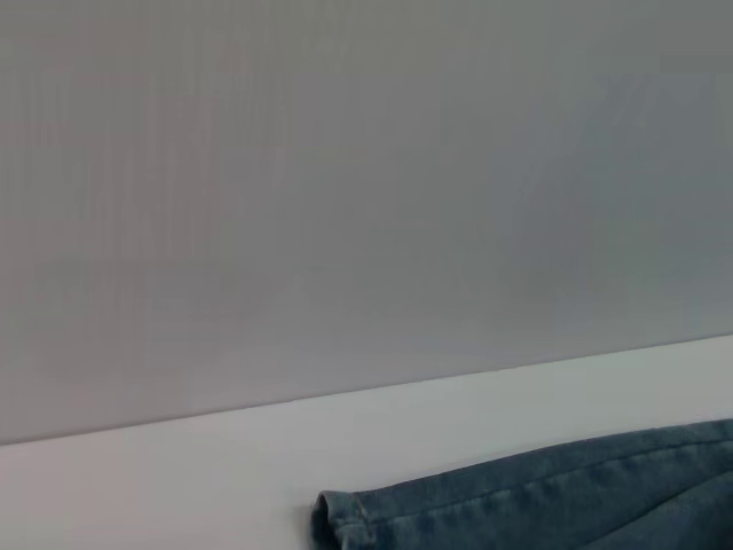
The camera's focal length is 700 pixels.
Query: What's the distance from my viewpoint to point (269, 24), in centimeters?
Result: 22.8 centimeters, roughly.
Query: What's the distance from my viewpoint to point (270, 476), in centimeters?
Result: 32.1 centimeters, roughly.
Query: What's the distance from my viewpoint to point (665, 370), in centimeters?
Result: 42.5 centimeters, roughly.
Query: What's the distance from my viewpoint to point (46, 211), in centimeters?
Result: 24.6 centimeters, roughly.
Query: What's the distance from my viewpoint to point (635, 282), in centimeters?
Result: 39.3 centimeters, roughly.
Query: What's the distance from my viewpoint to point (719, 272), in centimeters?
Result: 41.5 centimeters, roughly.
